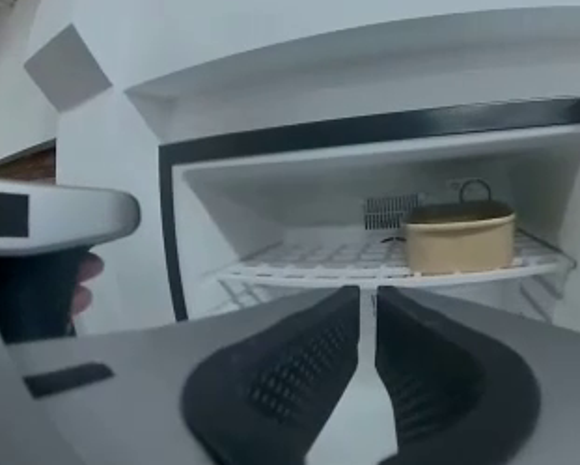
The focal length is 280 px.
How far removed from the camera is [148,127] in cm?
82.1

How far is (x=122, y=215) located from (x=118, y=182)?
2.471 ft

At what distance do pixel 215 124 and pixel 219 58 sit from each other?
0.252 m

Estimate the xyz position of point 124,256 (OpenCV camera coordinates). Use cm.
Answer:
(-45.8, 8.1, 79.1)

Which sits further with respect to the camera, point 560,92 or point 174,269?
point 560,92

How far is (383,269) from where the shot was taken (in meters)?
0.274

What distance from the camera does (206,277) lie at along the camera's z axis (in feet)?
1.035

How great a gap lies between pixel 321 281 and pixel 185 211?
0.149m

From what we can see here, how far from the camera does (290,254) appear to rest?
1.292 feet

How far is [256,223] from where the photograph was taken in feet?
1.310

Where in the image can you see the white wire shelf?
[317,260]

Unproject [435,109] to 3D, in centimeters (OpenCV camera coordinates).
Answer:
(10.2, -8.6, 16.8)

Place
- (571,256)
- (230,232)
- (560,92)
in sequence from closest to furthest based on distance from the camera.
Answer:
(571,256) → (230,232) → (560,92)

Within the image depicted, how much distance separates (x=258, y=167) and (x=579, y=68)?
2.528ft

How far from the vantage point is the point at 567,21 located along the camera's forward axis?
27.5cm

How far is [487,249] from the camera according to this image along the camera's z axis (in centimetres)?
20.3

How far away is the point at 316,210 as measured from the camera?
44.0 centimetres

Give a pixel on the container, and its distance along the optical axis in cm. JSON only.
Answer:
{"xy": [459, 238], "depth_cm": 21.0}

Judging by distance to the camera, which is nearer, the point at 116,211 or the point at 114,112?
the point at 116,211
